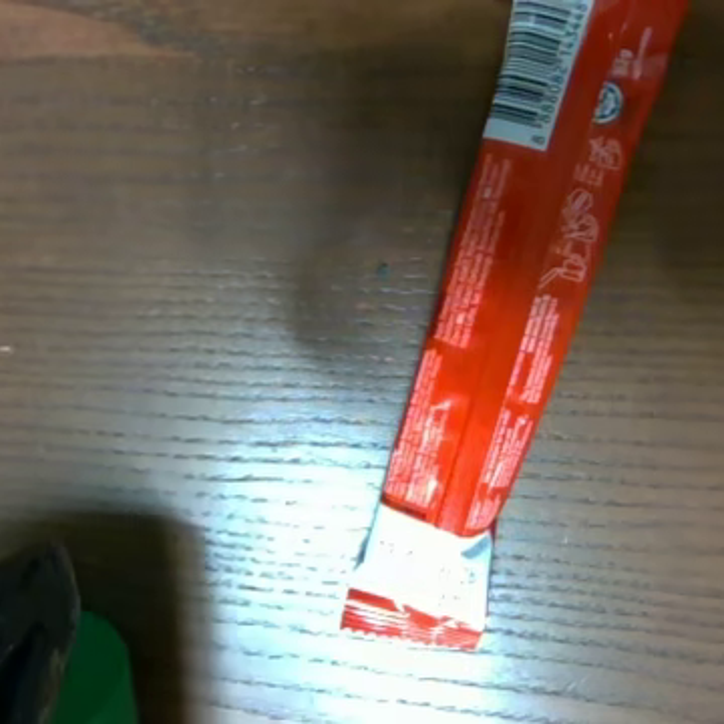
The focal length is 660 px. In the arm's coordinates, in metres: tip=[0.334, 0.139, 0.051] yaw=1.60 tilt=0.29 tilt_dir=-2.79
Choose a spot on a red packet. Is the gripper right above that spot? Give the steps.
Red packet: at (588, 47)
Going straight down, the gripper lands at: (414, 479)
Error right in the picture ≈ 0.034 m
Error up in the picture ≈ 0.090 m
Picture right, in the arm's axes = (cos(yaw), sin(yaw)) = (cos(1.60), sin(1.60)) = (-0.029, 1.000)
Picture up, in the arm's axes = (-sin(yaw), cos(yaw)) = (-1.000, -0.029)
Move = error right × picture right + error up × picture up = 0.034 × (-0.029, 1.000) + 0.090 × (-1.000, -0.029) = (-0.091, 0.031) m
Goal = tip + move = (0.334, 0.139) + (-0.091, 0.031) = (0.243, 0.170) m
Length of the move = √((-0.091)² + 0.031²) = 0.096 m
Lined up (within 0.02 m)? 0.096 ≥ 0.02, so no
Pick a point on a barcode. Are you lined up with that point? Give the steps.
Barcode: at (539, 59)
Going straight down, the gripper lands at: (414, 479)
Error right in the picture ≈ 0.025 m
Error up in the picture ≈ 0.088 m
Picture right, in the arm's axes = (cos(yaw), sin(yaw)) = (cos(1.60), sin(1.60)) = (-0.029, 1.000)
Picture up, in the arm's axes = (-sin(yaw), cos(yaw)) = (-1.000, -0.029)
Move = error right × picture right + error up × picture up = 0.025 × (-0.029, 1.000) + 0.088 × (-1.000, -0.029) = (-0.089, 0.022) m
Goal = tip + move = (0.334, 0.139) + (-0.089, 0.022) = (0.245, 0.161) m
Length of the move = √((-0.089)² + 0.022²) = 0.092 m
Lined up (within 0.02 m)? 0.092 ≥ 0.02, so no
